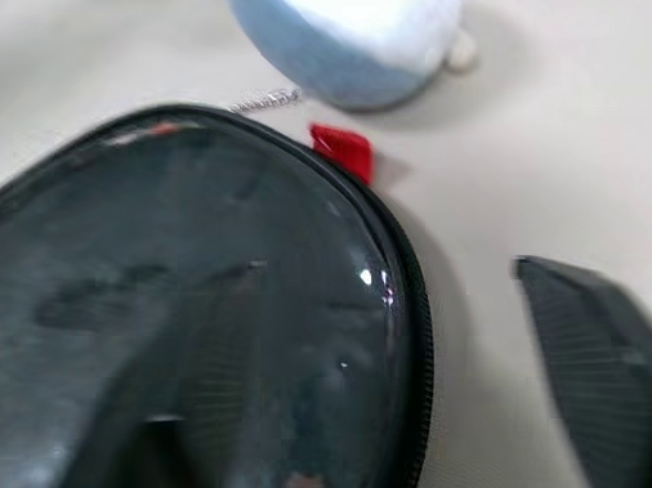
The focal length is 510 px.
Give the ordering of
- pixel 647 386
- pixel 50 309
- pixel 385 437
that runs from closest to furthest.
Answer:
1. pixel 647 386
2. pixel 385 437
3. pixel 50 309

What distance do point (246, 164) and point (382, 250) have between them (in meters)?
0.059

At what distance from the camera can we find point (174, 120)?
0.624 feet

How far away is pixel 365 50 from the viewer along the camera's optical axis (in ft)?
0.556

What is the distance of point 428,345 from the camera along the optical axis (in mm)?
135

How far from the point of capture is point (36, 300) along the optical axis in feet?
0.579

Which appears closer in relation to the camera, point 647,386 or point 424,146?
point 647,386

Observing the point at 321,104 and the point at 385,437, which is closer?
the point at 385,437

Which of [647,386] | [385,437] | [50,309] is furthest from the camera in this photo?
[50,309]

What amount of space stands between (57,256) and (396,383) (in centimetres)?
13.1

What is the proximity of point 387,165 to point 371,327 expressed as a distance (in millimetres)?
80

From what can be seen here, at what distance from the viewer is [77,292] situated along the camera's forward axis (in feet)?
0.570

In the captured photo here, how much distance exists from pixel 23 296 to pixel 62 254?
1.9cm

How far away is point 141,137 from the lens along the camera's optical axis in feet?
0.636

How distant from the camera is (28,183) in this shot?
8.05 inches

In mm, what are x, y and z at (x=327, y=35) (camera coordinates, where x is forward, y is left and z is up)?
(166, -1, 69)

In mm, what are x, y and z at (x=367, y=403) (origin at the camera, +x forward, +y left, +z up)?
(123, -10, -39)

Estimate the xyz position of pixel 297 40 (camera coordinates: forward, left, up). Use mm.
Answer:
(171, 10, 69)

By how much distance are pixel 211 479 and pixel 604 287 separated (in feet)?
0.220

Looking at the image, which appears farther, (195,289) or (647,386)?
(195,289)

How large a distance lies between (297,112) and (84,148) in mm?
86

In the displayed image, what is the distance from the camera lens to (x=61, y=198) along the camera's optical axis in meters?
0.195

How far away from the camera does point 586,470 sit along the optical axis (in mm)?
77
